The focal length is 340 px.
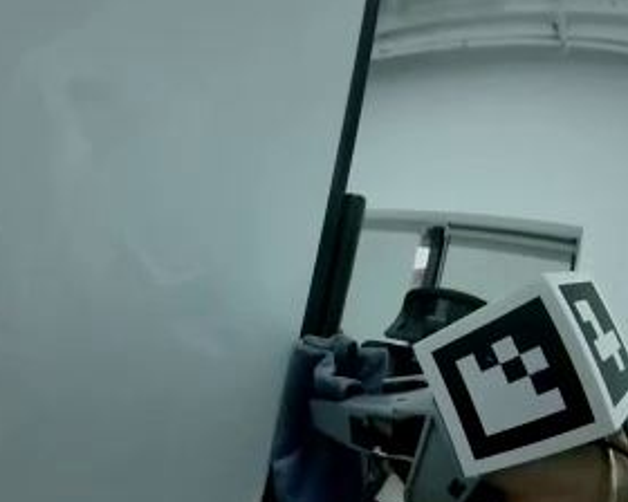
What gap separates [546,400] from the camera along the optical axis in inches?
4.07

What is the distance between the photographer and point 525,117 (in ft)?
6.08

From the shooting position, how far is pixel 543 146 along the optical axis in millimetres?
1770

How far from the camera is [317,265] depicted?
0.26 m

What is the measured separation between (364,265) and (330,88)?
80.57 inches

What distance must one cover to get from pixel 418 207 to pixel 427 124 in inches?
21.71

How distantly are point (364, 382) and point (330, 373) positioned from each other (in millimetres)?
26

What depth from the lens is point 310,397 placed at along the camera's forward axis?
219 millimetres

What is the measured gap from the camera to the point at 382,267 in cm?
220.8

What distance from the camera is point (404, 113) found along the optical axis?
7.425ft

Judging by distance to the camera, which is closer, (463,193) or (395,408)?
(395,408)

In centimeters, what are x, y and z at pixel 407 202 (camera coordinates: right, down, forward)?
(56.2, -30.3, 211.5)

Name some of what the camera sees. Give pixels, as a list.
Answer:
- cloth (312, 458)

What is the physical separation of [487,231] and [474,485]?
2049 mm

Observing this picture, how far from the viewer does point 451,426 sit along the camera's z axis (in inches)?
4.80

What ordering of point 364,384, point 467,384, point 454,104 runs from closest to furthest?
point 467,384 → point 364,384 → point 454,104

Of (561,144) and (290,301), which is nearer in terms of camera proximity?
(290,301)

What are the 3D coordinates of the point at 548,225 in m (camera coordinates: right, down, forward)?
(1.212, -0.190, 1.664)
